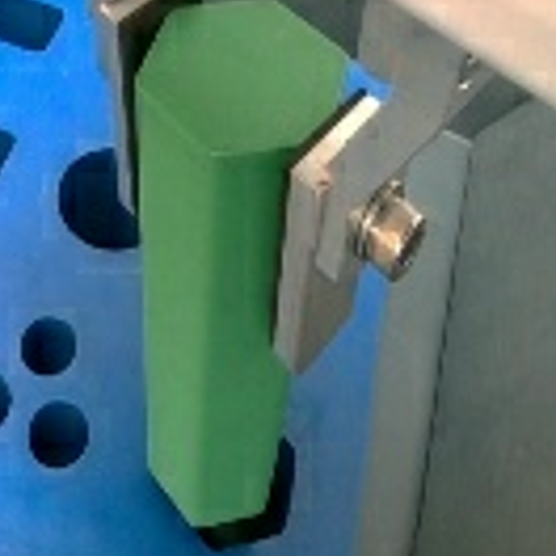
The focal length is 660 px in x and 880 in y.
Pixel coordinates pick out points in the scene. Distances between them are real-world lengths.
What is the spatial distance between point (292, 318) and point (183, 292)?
24 mm

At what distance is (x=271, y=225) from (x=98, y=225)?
0.178 metres

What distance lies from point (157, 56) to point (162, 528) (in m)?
0.107

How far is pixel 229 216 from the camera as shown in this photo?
0.122 meters

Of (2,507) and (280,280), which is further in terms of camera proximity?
(2,507)

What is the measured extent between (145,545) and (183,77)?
0.352 ft

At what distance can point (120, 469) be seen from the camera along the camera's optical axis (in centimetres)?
19.6

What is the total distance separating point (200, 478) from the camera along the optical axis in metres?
0.169

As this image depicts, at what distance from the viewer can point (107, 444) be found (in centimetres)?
19.9

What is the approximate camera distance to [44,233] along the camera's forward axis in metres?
0.238

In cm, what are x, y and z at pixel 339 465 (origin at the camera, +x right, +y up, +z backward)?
(2.0, -4.6, -21.4)

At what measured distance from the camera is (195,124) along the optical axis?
118mm

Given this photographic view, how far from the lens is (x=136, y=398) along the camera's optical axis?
0.210 m

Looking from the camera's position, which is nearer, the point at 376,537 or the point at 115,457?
the point at 115,457

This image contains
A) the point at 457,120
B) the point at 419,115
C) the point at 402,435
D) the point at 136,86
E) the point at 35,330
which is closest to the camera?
the point at 419,115

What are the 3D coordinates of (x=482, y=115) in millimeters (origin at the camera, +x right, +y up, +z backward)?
(113, 67, -394)

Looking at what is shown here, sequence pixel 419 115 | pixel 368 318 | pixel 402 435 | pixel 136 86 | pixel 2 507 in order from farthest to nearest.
pixel 402 435, pixel 368 318, pixel 2 507, pixel 136 86, pixel 419 115

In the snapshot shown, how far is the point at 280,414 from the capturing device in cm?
16.6

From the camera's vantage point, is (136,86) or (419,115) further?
(136,86)

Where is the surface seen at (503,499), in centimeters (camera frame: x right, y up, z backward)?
(8.2, -6.1, -24.5)

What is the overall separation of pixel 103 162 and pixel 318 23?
6.89 inches

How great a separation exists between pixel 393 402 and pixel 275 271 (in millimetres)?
172

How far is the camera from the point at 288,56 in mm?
133
